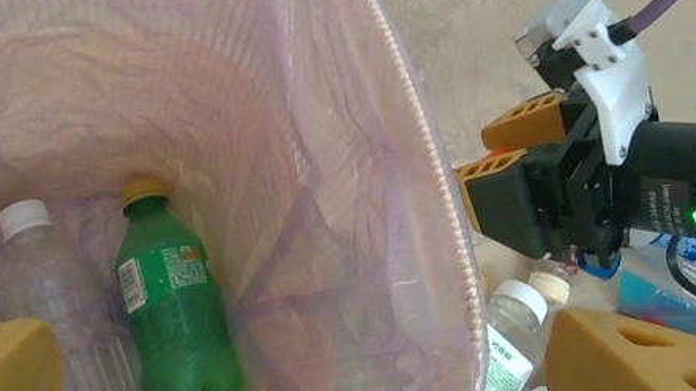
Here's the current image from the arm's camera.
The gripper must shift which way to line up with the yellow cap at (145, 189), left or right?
left

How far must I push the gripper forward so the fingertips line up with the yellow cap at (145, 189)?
11.7 in

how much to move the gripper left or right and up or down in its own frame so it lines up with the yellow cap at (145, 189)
4.2 in left, 6.5 in down

